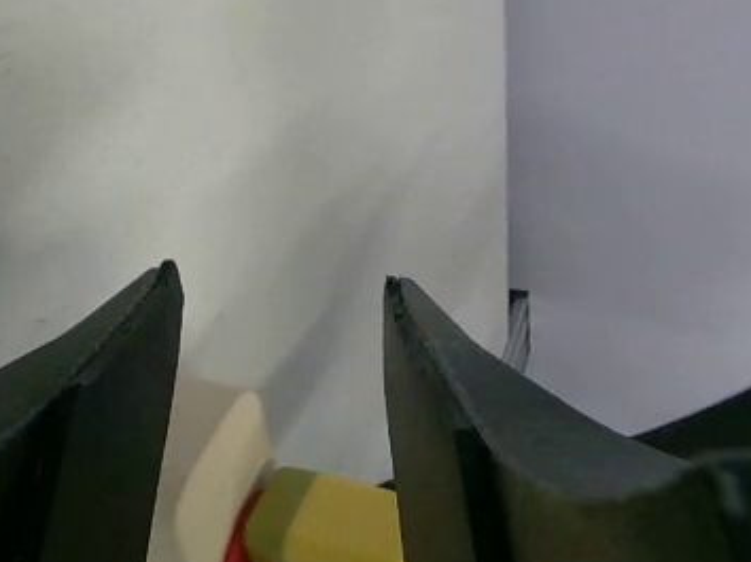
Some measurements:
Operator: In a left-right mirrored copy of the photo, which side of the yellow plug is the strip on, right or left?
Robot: right
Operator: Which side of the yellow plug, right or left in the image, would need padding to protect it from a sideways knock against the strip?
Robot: left
